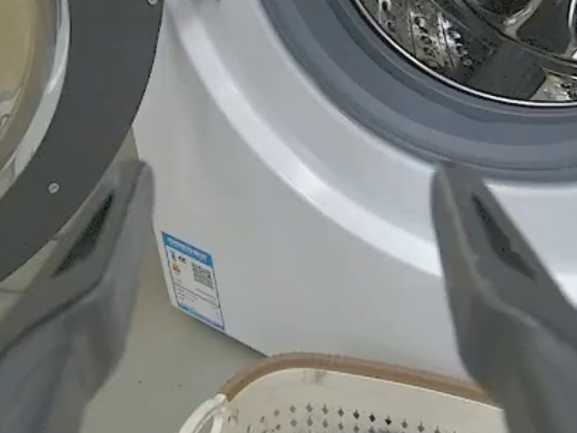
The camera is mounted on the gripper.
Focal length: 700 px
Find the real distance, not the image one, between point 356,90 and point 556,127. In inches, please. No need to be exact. 5 in
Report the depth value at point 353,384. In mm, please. 555 mm
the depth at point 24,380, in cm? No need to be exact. 7 cm
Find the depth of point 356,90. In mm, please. 483 mm
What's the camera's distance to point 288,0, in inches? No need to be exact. 19 in
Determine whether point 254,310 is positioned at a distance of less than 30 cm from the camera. No
